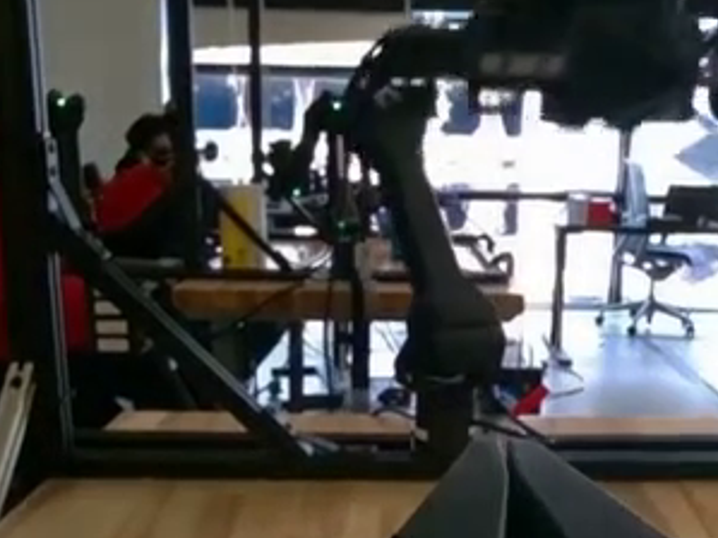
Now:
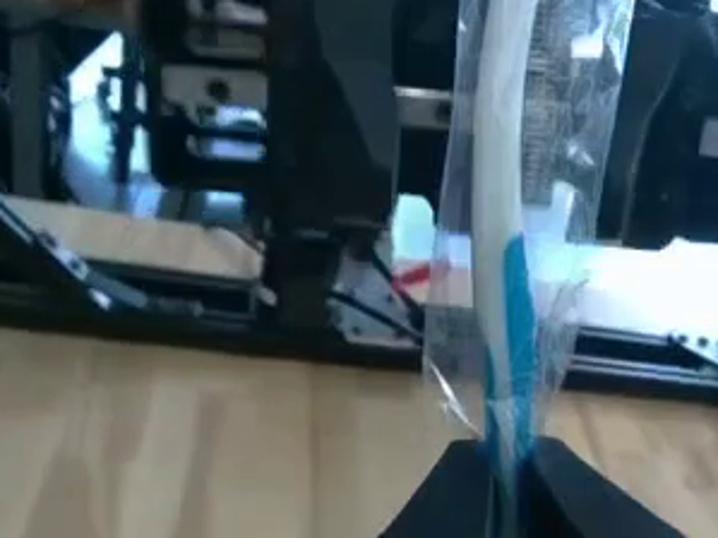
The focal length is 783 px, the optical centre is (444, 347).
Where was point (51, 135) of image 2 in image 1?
hidden
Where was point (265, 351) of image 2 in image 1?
[426, 476]
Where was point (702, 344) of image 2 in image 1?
out of view
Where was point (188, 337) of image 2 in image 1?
[370, 471]
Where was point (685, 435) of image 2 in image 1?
out of view
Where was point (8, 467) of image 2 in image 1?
out of view
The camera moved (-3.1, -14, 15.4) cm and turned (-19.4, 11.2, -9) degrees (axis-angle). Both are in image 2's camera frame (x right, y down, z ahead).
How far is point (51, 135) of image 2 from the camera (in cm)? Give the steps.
Same point in image 1: hidden, so can't triangulate
Estimated depth ~ 151.3 cm
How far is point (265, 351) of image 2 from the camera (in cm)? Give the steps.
Same point in image 1: (426, 476)
Lens distortion: small
Corrected for the turn = (426, 476) rotated by (19.4, -11.2, 9) degrees = (270, 191)
Disparity in y = 191 - 351 = -160 px
Pixels from centre = 191 - 347 = -156 px
Depth = (focal length * move down - pixels from centre * move ahead) / disparity = (783 * (-14) - (-156) * 15.4) / (-160) = (-10962 - (-2402.4)) / (-160) = -8559.6 / (-160) = 53.5 cm
